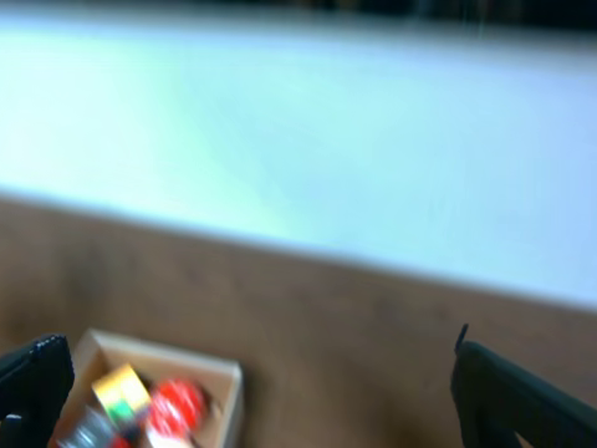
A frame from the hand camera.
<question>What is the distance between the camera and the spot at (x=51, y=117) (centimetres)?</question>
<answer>Roughly 66.6 centimetres.</answer>
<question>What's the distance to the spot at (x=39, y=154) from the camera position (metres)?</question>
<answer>It's about 0.726 metres away.</answer>
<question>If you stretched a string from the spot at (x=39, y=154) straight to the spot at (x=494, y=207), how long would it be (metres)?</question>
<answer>Around 0.799 metres, point to point.</answer>
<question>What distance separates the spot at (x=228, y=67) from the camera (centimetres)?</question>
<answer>About 55.7 centimetres from the camera.</answer>
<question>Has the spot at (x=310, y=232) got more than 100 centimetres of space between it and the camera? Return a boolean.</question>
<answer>False</answer>
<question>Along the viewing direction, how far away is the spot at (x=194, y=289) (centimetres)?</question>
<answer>The depth is 65.3 centimetres.</answer>
